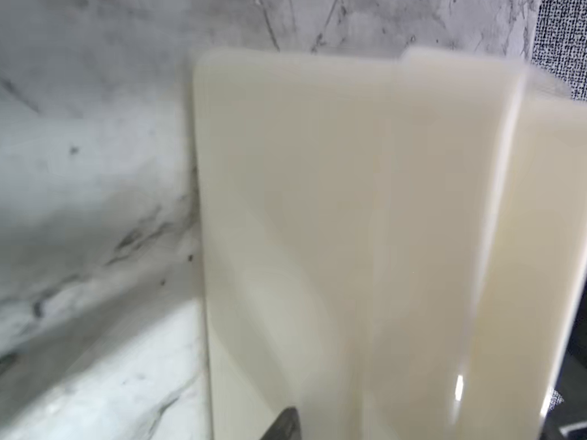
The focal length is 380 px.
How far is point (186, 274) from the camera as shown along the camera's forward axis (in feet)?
0.32

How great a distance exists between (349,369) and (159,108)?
0.07 meters

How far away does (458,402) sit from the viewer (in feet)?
0.23

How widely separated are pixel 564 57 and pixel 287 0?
424 millimetres

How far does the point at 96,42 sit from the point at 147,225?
0.03 m

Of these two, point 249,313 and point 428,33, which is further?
point 428,33

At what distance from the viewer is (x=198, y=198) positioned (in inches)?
3.74

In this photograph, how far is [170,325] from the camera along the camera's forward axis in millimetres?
98

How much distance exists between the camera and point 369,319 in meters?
0.08

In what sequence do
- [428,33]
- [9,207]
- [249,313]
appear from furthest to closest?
[428,33], [249,313], [9,207]

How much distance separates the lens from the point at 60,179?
0.07 metres

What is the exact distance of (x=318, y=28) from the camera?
109mm

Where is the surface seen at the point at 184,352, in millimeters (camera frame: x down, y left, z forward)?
(30, 24, 103)

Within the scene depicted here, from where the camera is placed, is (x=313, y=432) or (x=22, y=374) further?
(x=313, y=432)

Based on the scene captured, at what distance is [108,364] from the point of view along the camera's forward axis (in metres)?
0.09

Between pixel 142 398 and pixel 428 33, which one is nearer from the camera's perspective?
pixel 142 398

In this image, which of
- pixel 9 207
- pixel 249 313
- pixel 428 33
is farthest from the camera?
pixel 428 33

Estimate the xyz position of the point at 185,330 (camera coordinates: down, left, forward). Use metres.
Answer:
(0.024, 0.023, 0.102)

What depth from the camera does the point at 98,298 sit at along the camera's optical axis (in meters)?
0.08

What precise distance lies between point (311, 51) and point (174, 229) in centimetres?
5.8

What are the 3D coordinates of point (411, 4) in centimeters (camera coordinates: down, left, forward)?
(-8.3, -4.8, 14.5)

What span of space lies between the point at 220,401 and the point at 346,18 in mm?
111

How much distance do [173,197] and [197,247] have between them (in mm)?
14
